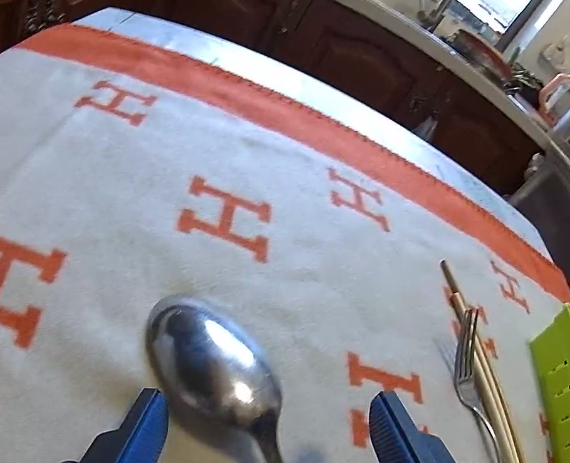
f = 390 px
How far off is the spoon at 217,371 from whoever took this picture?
I'd estimate 12.2 cm.

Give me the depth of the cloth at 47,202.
That's 14.9 cm.

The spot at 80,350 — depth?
The camera is 11.4 cm from the spot at 80,350.

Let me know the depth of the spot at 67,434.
The depth is 9.3 cm.

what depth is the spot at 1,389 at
Roughly 9.1 cm from the viewpoint.

